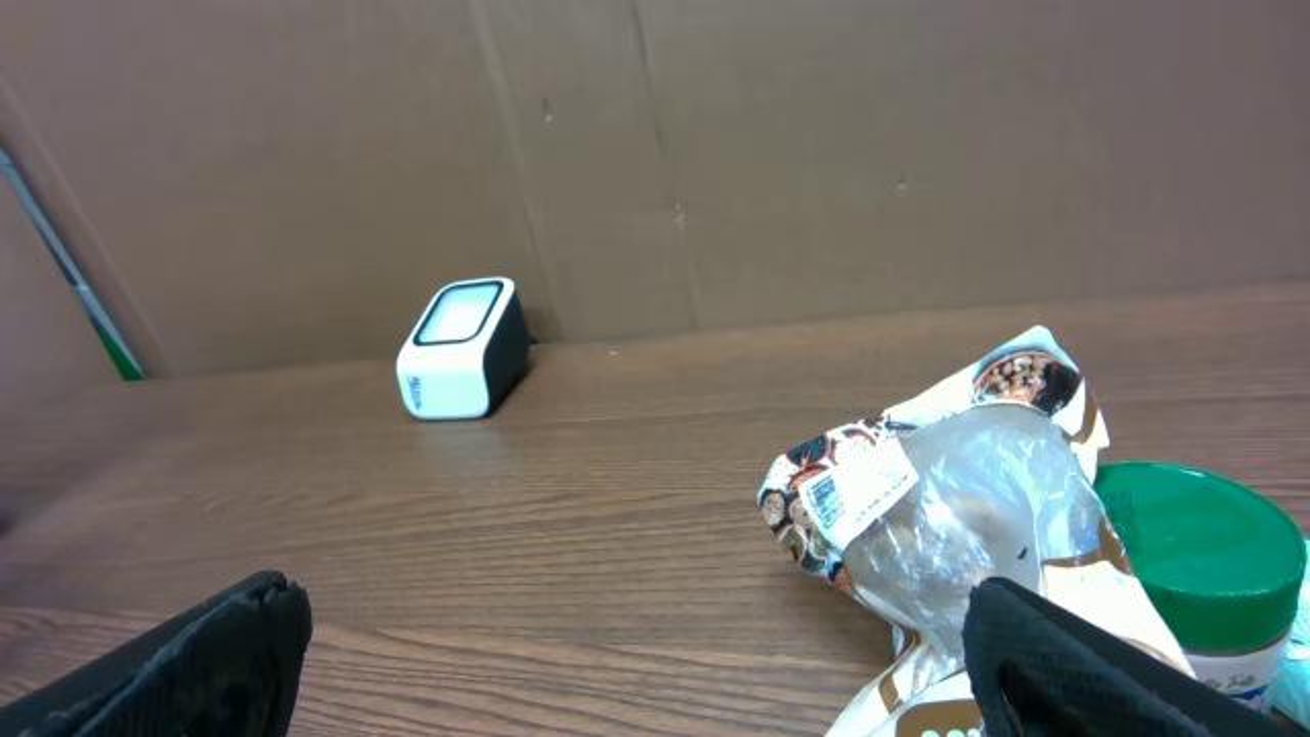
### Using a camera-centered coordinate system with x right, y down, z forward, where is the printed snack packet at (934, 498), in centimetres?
10.7, 5.0, 24.9

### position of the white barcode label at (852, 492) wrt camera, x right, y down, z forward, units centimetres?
8.4, 5.3, 27.5

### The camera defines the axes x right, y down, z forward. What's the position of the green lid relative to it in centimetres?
18.0, 5.6, 21.0

